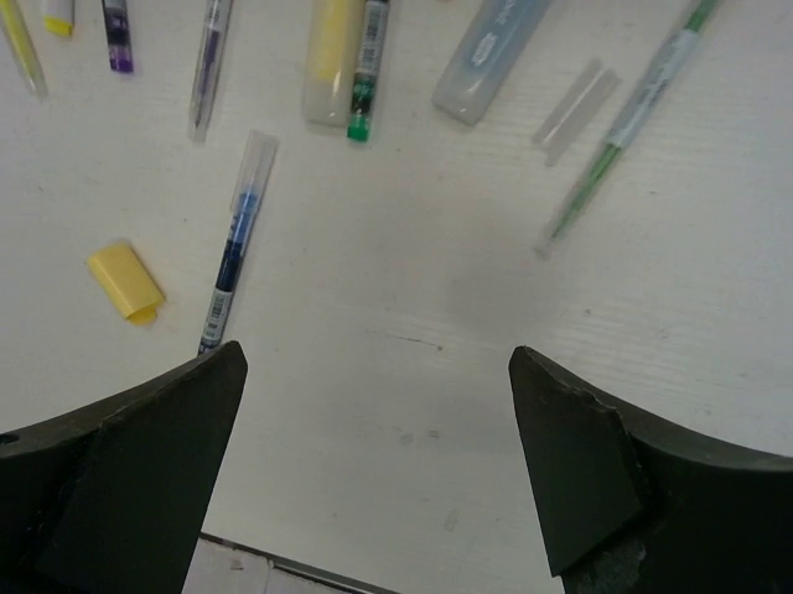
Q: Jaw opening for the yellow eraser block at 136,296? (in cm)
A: approx. 2.3 cm
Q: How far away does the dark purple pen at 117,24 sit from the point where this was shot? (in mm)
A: approx. 241 mm
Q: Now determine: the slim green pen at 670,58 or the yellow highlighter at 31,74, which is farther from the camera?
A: the yellow highlighter
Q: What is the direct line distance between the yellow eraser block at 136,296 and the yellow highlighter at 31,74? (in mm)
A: approx. 136 mm
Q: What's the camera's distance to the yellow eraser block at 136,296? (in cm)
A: approx. 26.2 cm
